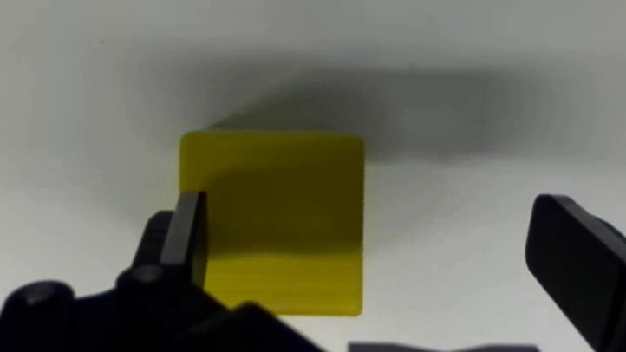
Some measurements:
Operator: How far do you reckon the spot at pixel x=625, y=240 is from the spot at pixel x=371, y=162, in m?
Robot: My estimate is 0.087 m.
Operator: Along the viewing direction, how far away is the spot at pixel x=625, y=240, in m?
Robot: Roughly 0.141 m from the viewpoint.
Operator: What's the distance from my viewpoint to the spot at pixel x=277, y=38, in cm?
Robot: That's 20.5 cm.
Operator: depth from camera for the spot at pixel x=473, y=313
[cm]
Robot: 21.8 cm from the camera.
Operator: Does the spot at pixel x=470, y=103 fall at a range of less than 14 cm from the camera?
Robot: nope
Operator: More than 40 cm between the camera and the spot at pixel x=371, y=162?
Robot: nope
